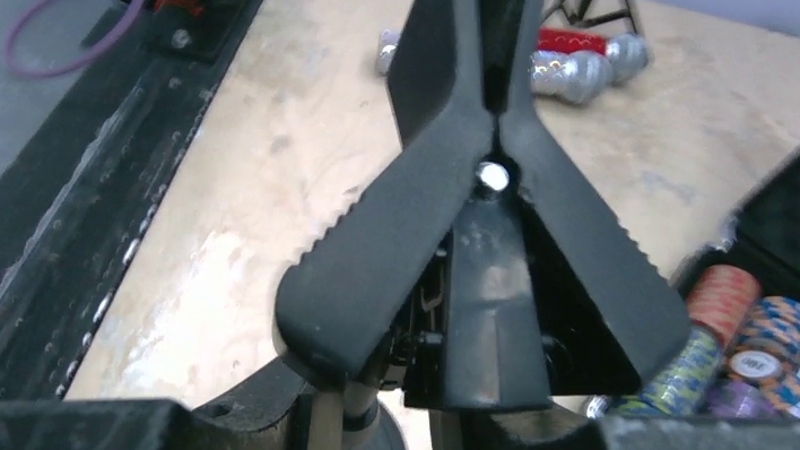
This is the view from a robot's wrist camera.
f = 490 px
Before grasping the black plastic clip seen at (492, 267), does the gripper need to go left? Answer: No
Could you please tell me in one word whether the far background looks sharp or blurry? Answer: Blurry
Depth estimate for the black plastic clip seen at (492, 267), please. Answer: Estimated at 7.0 centimeters.
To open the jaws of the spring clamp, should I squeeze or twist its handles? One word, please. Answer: Squeeze
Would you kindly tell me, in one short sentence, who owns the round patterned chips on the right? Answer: I'm sorry, but I can't tell who owns them from the photo.
